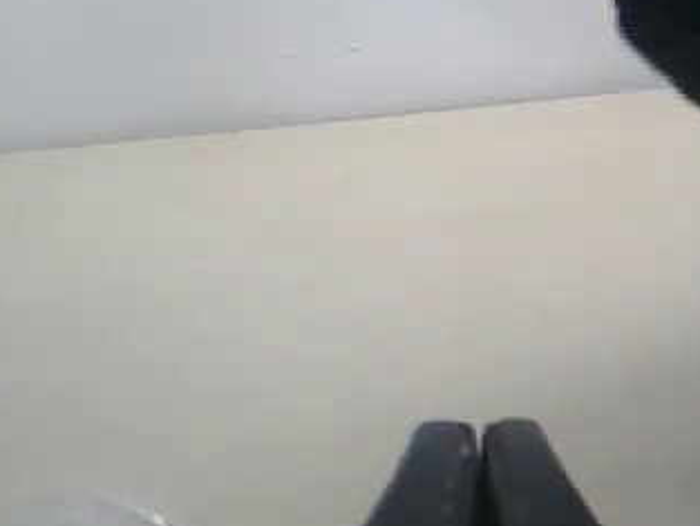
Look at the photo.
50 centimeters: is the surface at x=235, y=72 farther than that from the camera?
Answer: Yes
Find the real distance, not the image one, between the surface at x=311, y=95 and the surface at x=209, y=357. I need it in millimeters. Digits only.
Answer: 252
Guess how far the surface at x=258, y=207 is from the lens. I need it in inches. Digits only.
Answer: 23.6
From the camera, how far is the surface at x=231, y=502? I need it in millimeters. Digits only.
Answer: 413
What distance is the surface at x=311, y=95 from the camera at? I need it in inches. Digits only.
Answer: 27.3
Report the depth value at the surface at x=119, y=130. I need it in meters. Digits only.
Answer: 0.725
